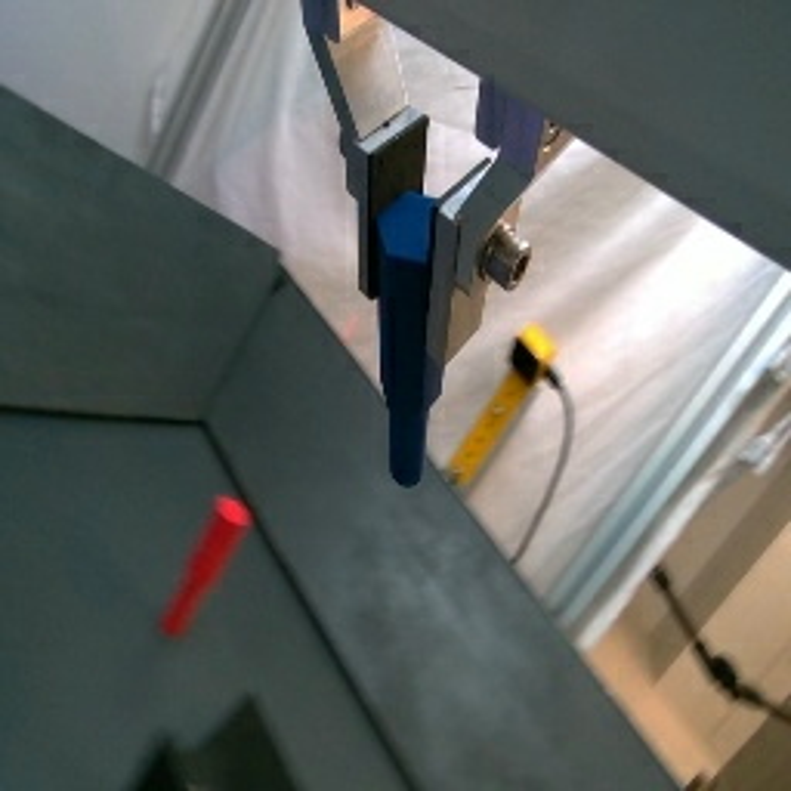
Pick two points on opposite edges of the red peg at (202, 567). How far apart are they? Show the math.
True size: about 2.5 cm
Edge pixels: (190, 561), (220, 576)
Size in pixels = sqrt((220 - 190)^2 + (576 - 561)^2) = 34 px
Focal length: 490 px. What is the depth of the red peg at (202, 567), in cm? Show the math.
Distance from the camera = focal length * true size / size in pixels = 490 * 2.5 / 34 = 36.0 cm
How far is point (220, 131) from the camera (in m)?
0.874
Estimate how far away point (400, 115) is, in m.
0.121
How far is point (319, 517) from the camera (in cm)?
55.4
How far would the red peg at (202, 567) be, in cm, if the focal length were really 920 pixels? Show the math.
Distance from the camera = focal length * true size / size in pixels = 920 * 2.5 / 34 = 67.6 cm
